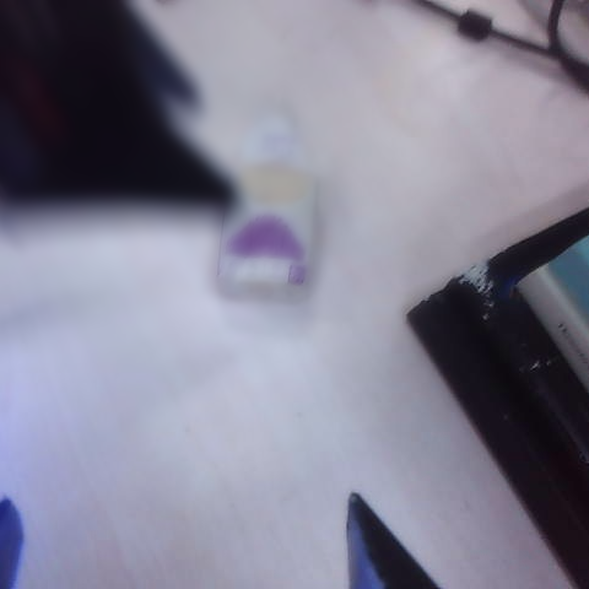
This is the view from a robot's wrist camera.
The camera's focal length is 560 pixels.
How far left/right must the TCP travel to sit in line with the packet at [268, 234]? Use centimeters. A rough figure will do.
right: 2
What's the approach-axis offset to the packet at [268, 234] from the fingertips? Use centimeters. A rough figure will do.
22
